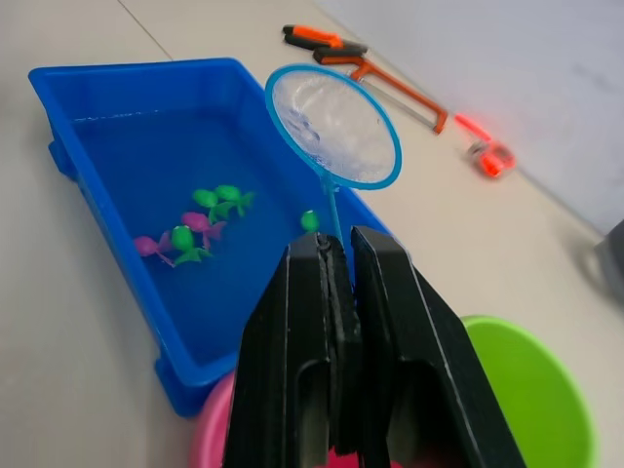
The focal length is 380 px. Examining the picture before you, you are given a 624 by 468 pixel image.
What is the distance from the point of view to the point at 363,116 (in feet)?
0.674

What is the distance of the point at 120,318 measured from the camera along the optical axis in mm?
288

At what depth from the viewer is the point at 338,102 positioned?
0.661ft

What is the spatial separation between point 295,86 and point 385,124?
2.11 inches

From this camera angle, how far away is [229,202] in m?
0.351

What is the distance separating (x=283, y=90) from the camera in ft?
0.608

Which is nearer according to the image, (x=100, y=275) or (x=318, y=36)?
(x=100, y=275)

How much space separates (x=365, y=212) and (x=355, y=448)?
10.66 inches

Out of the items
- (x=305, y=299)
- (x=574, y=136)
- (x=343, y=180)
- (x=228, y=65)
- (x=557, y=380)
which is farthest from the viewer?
(x=574, y=136)

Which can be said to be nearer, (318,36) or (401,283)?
(401,283)

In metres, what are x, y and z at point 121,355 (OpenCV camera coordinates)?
(-0.139, 0.090, 0.276)

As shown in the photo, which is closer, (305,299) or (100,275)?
(305,299)

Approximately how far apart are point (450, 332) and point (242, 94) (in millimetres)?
384

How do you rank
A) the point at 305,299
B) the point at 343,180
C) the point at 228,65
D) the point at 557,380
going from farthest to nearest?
the point at 228,65, the point at 557,380, the point at 343,180, the point at 305,299

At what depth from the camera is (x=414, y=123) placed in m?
0.662

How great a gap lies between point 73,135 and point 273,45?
0.438 m

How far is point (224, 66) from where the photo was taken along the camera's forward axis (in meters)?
0.384

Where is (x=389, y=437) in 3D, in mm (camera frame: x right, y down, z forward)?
(13, 35, 64)

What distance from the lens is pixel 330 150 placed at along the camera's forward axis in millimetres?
186

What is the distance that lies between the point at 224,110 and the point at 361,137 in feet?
0.845

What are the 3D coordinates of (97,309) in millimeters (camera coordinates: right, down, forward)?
(-163, 60, 287)

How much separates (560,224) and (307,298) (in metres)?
0.665

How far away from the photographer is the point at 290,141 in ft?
0.588
